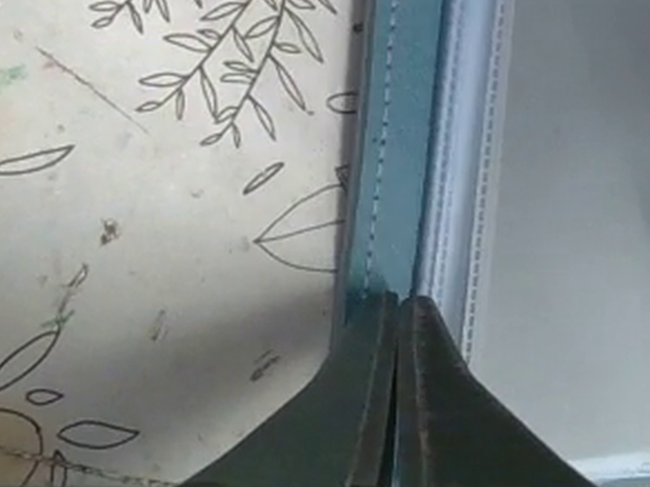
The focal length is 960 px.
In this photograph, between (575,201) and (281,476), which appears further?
(575,201)

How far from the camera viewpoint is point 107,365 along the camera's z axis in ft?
0.440

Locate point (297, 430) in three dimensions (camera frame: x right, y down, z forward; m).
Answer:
(-0.002, 0.018, 0.093)

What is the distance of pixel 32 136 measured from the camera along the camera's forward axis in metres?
0.127

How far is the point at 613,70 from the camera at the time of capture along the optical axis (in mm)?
173

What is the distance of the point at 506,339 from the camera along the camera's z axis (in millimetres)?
165

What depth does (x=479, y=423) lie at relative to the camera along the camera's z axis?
9.3 cm

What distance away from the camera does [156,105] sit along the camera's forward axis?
0.135 metres

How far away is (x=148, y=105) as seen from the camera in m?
0.134

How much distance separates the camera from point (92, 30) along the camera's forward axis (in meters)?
0.130

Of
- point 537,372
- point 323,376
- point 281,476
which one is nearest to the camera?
point 281,476

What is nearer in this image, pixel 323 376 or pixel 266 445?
pixel 266 445

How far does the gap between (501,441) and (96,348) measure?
65 millimetres

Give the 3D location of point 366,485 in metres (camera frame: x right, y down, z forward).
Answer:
(0.004, 0.020, 0.079)

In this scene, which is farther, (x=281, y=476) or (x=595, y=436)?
(x=595, y=436)

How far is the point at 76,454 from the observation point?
133 millimetres

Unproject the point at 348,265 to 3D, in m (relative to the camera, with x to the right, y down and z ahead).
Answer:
(0.004, 0.003, 0.151)

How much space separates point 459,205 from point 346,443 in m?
0.076

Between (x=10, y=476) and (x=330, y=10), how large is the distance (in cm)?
8.0

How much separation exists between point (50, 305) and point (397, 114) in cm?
6.0

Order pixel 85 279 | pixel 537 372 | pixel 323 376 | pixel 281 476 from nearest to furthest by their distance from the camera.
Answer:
pixel 281 476 < pixel 323 376 < pixel 85 279 < pixel 537 372

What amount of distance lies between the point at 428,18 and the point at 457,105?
0.049 feet

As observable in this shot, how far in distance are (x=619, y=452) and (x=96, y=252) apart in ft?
0.350
